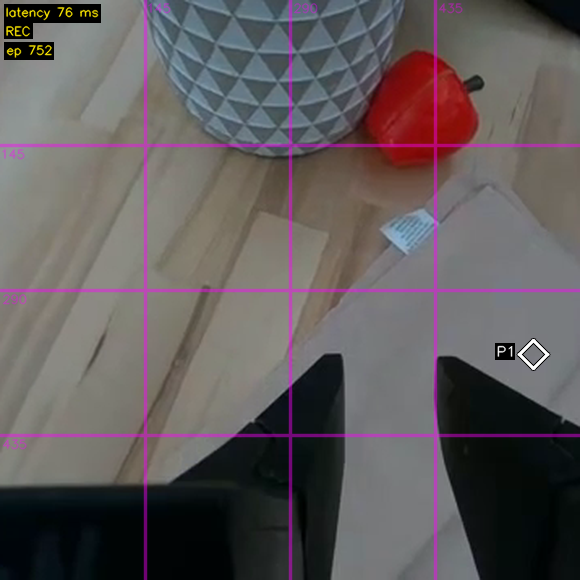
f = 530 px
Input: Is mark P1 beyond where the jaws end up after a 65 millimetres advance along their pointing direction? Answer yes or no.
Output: Yes.
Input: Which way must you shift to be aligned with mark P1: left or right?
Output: Right.
